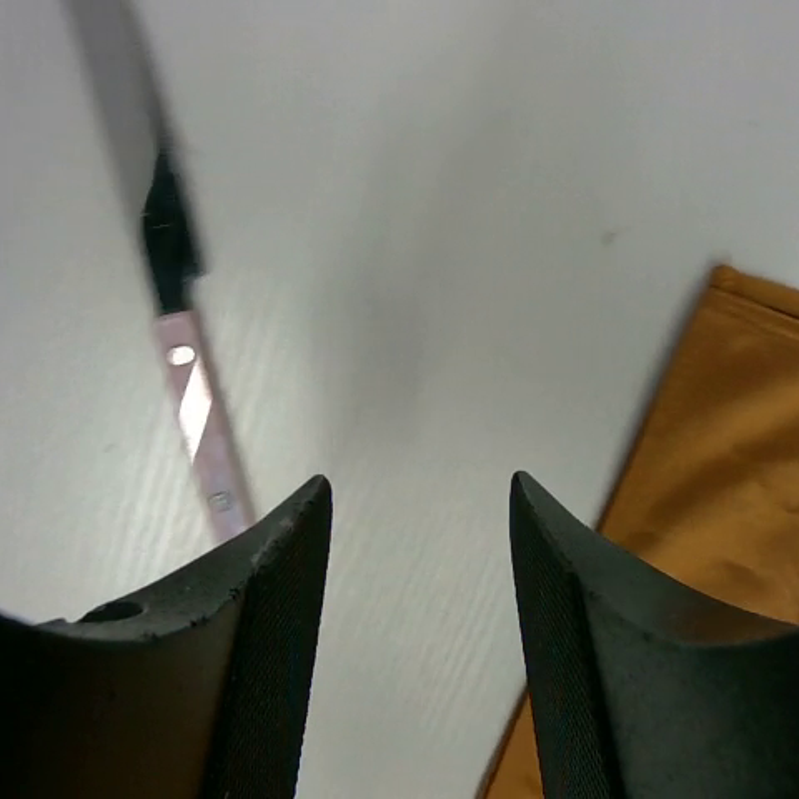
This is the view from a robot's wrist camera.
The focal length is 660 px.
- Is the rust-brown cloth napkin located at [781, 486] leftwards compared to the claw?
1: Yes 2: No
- 2
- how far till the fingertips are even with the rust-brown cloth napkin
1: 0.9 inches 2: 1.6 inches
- 2
